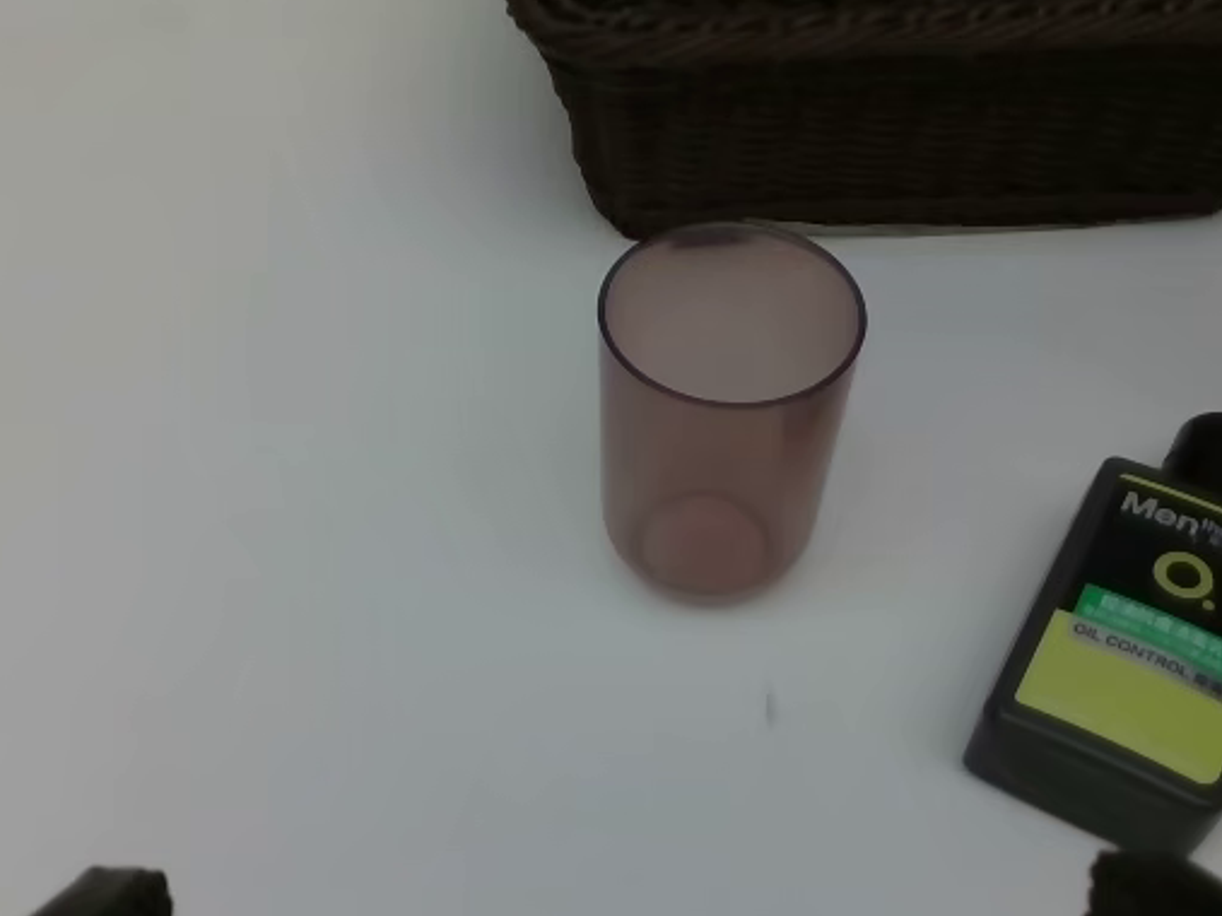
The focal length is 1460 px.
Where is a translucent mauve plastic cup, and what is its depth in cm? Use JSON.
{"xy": [733, 408], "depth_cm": 36.5}
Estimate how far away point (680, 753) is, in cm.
41.9
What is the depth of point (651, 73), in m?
0.475
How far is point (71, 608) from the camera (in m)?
0.452
